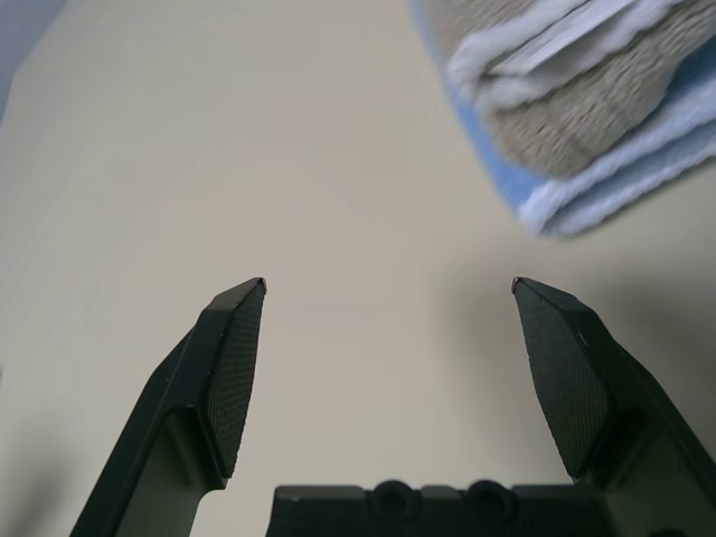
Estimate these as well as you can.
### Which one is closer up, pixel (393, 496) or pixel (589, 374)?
Pixel (393, 496)

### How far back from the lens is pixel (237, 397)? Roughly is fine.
Roughly 109 mm

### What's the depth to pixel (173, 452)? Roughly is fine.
Roughly 83 mm

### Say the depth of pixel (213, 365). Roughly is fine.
Roughly 92 mm

